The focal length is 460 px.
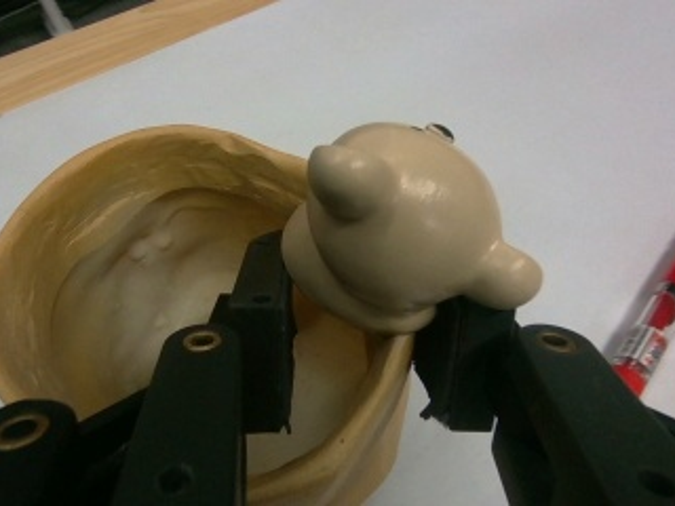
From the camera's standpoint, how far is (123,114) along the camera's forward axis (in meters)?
0.237

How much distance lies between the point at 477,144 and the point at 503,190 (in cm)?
3.1

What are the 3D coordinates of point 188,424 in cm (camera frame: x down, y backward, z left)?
(2.1, -5.4, 1.8)

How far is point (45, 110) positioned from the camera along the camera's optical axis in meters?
0.239

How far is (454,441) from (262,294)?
0.340 feet

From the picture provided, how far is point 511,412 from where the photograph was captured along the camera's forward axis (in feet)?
0.228

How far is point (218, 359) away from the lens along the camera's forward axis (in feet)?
0.215

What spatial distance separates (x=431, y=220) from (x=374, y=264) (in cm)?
1.0

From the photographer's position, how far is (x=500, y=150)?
22.5cm

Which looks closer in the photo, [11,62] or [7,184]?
[7,184]

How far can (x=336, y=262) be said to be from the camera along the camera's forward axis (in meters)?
0.070

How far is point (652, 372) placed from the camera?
0.156 meters

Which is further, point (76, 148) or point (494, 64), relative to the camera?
point (494, 64)

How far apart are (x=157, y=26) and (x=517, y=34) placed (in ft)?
0.803

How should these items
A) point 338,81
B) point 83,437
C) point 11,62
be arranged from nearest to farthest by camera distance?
point 83,437, point 338,81, point 11,62

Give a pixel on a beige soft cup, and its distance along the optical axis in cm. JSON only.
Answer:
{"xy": [72, 243], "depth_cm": 9.1}

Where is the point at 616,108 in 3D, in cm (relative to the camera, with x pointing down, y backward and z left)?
(-7.4, -24.3, -14.3)

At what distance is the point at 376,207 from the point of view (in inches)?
2.60
